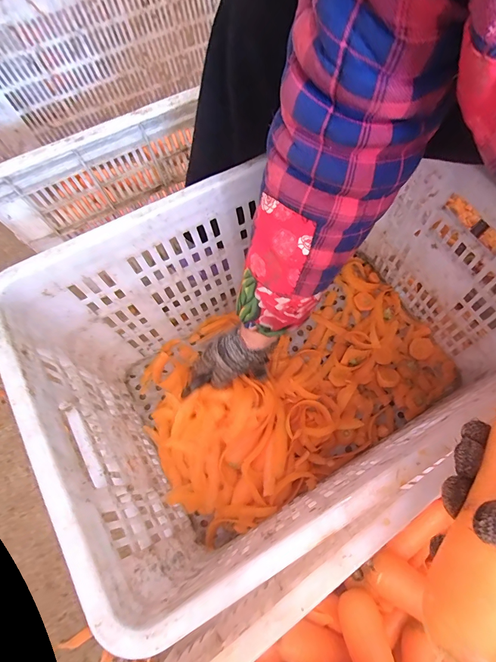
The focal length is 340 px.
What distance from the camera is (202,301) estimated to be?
1.827ft

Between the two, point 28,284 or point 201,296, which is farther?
point 201,296

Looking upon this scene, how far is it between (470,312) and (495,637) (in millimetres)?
404

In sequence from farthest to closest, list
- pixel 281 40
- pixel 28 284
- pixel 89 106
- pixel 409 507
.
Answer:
pixel 89 106 > pixel 28 284 > pixel 281 40 > pixel 409 507

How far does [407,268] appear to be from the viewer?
21.14 inches

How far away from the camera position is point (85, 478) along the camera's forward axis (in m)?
0.306

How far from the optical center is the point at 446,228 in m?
0.431

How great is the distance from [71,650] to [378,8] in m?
0.711

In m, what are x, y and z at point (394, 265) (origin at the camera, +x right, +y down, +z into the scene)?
(0.254, -0.107, 0.567)

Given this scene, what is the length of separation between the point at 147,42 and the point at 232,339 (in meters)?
0.612

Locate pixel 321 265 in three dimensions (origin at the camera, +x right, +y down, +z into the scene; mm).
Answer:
(74, -61, 334)

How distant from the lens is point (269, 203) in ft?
1.031

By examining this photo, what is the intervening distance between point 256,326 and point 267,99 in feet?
0.744

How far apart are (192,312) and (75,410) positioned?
0.797ft

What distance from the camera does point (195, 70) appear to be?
2.515 feet

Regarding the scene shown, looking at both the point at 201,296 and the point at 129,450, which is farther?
the point at 201,296

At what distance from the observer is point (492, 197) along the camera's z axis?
0.358m

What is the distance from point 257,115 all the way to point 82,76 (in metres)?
0.497

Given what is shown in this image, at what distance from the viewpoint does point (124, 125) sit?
43.6 centimetres

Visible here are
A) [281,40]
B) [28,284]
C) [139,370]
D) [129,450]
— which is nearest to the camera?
[281,40]

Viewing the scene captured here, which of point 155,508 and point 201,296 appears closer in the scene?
point 155,508

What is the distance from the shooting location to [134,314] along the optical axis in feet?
1.612

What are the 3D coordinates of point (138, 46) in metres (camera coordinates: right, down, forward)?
(-0.189, -0.505, 0.690)
